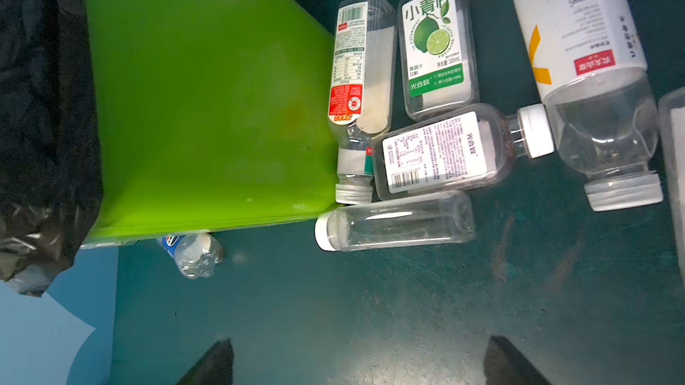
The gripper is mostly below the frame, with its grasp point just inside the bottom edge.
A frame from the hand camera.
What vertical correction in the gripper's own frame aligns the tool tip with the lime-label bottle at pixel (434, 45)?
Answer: up: 52 millimeters
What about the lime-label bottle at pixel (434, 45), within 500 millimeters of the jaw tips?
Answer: yep
